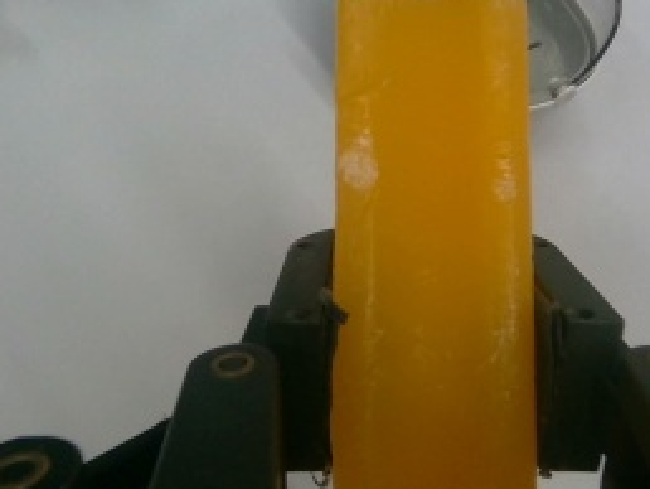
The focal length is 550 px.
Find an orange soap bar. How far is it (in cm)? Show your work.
Location: (434, 389)
Edge pixels: (336, 262), (530, 262)
Apparent size = 530 − 336 = 194 px
True size ≈ 2.9 cm
Depth = focal length × true size / apparent size = 550 × 2.9 / 194 = 8.2 cm
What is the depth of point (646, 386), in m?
0.066
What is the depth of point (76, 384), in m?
0.218
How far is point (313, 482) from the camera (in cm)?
21.2
